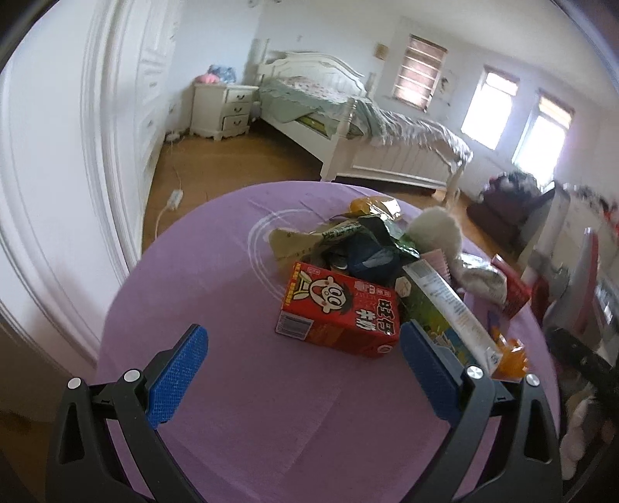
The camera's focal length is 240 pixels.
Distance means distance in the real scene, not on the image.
need distance the spot at pixel (409, 67) to the spot at pixel (429, 230)
Tell me briefly.
Answer: approx 456 centimeters
Report the point-to-point distance between the spot at pixel (336, 366) and the spot at pixel (282, 238). Tell me briefly.
Answer: Estimated: 12 centimeters.
Depth reading at the spot at pixel (375, 347)? Tell me briefly.
Answer: Somewhere near 17 centimeters.
Depth reading at the spot at pixel (336, 366)? Tell me briefly.
Answer: About 17 centimeters from the camera.
Camera-to-spot at pixel (429, 230) range? Answer in a sentence.
Answer: That's 24 centimeters.
Would the spot at pixel (421, 368) be farther from the viewpoint than the spot at pixel (469, 179)? (yes/no)
Answer: No
Let me know the depth of the spot at pixel (409, 67). Tell me briefly.
Answer: Close to 286 centimeters.
